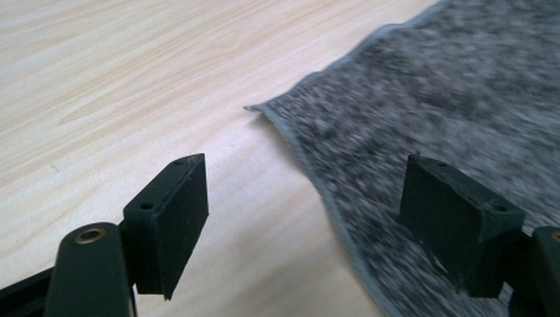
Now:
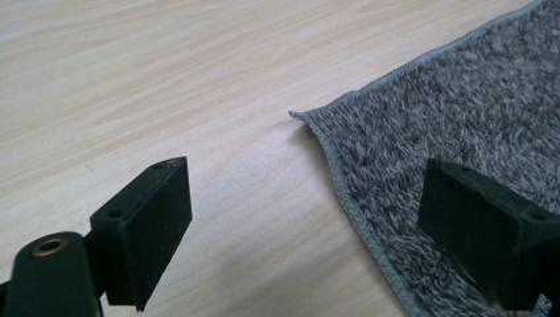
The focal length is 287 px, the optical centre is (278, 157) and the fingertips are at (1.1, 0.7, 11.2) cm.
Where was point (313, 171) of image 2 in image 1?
[276, 156]
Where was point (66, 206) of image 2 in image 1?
[33, 208]
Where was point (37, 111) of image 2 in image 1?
[1, 114]
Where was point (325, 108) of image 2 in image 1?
[285, 94]
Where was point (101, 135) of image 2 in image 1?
[65, 134]
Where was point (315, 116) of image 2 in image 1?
[274, 103]
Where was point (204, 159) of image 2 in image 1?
[168, 152]
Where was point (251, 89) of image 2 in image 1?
[214, 77]
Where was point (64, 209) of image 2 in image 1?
[31, 211]
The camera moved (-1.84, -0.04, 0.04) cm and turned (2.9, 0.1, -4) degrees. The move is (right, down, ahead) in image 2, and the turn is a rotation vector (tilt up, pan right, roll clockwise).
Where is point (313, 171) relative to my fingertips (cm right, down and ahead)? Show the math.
Same point in image 1: (276, 156)
Lens distortion: small
Corrected for the turn = (276, 156) rotated by (-2.9, -0.1, 4) degrees = (275, 170)
Parallax in x = 275 - 313 = -38 px
Pixels from centre = 275 - 278 = -3 px
Depth = (focal length × move right - pixels from centre × move ahead) / parallax = (287 × (-1.84) - (-3) × 0.04) / (-38) = (-528.08 - (-0.12)) / (-38) = -527.96 / (-38) = 13.9 cm
Right of the camera = (x - centre x) × depth / focal length = (313 - 278) × 13.9 / 287 = 1.7 cm
Down from the camera = (y - centre y) × depth / focal length = (171 - 157) × 13.9 / 287 = 0.7 cm
Offset = (right, down, depth) - fingertips = (1.7, 0.7, 13.9) - (1.1, 0.7, 11.2) = (0.6, 0.0, 2.7) cm
Would closing now pinch that exact spot? no
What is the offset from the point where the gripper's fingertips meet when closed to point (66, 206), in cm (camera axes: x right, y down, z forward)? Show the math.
Same point in image 1: (33, 208)
Lens distortion: small
Corrected for the turn = (33, 208) rotated by (-2.9, -0.1, 4) degrees = (26, 206)
Parallax in x = 26 - 66 = -40 px
Pixels from centre = 26 - 278 = -252 px
Depth = (focal length × move right - pixels from centre × move ahead) / parallax = (287 × (-1.84) - (-252) × 0.04) / (-40) = (-528.08 - (-10.08)) / (-40) = -518 / (-40) = 12.9 cm
Right of the camera = (x - centre x) × depth / focal length = (66 - 278) × 12.9 / 287 = -9.5 cm
Down from the camera = (y - centre y) × depth / focal length = (206 - 157) × 12.9 / 287 = 2.2 cm
Offset = (right, down, depth) - fingertips = (-9.5, 2.2, 12.9) - (1.1, 0.7, 11.2) = (-10.6, 1.5, 1.7) cm
Would closing now pinch that exact spot? no
